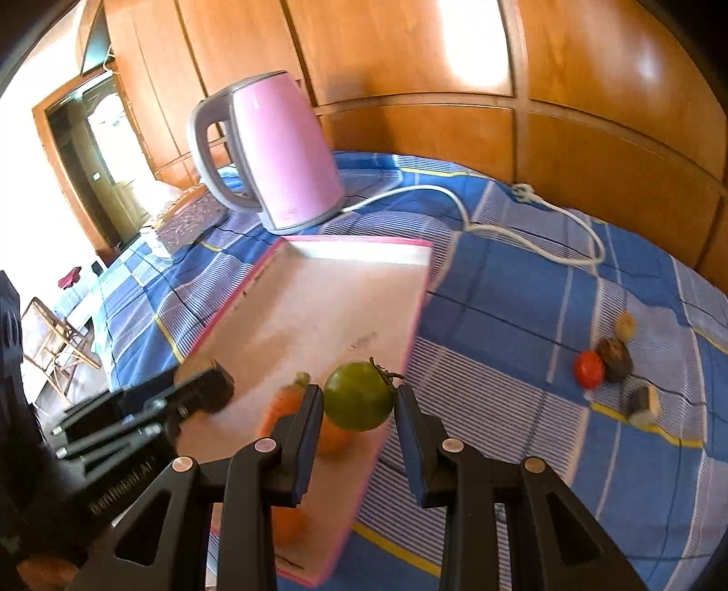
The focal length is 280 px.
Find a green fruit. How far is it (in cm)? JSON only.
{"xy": [360, 394], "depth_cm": 11.4}
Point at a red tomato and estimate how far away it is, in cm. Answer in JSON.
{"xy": [587, 366], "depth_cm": 16.1}
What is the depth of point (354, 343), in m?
0.237
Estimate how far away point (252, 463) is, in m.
0.067
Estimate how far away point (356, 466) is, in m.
0.168
